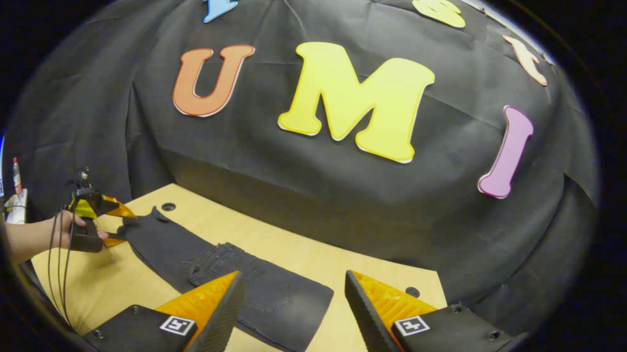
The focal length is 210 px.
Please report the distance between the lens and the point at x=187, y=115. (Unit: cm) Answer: About 53.9 centimeters from the camera.
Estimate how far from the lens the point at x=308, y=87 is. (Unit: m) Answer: Approximately 0.453 meters.
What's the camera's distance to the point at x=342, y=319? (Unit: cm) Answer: Its depth is about 32.6 centimeters.
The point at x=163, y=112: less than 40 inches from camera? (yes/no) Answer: Yes
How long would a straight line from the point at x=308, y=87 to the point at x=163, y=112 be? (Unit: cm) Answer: Close to 51.3 centimeters.
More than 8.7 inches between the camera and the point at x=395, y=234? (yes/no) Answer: Yes
